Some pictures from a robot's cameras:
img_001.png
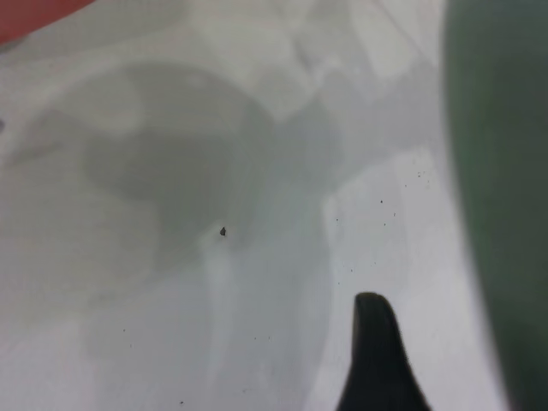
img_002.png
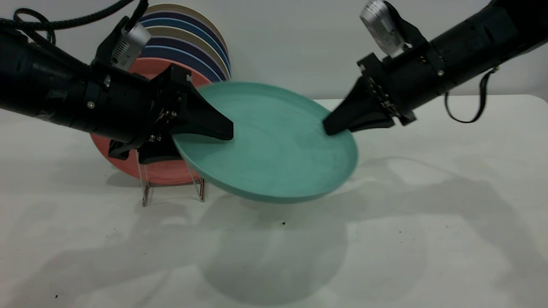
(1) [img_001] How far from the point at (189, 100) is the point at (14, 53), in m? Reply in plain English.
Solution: Straight-line distance, the point at (14, 53) to the point at (189, 100): 0.084 m.
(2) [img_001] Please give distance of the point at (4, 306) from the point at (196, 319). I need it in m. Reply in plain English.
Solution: As the crow flies, the point at (4, 306) to the point at (196, 319) is 0.087 m.
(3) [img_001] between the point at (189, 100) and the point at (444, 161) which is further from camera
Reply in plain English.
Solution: Ranking the point at (189, 100) and the point at (444, 161) by depth, the farther comes out as the point at (444, 161).
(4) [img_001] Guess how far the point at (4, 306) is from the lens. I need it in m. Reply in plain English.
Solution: The range from the camera to the point at (4, 306) is 0.198 m.
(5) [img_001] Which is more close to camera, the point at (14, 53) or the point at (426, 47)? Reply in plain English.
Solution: Of the point at (426, 47) and the point at (14, 53), the one nearer the lens is the point at (14, 53).
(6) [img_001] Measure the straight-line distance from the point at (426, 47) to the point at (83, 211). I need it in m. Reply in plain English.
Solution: A string stretched from the point at (426, 47) to the point at (83, 211) would measure 0.342 m.
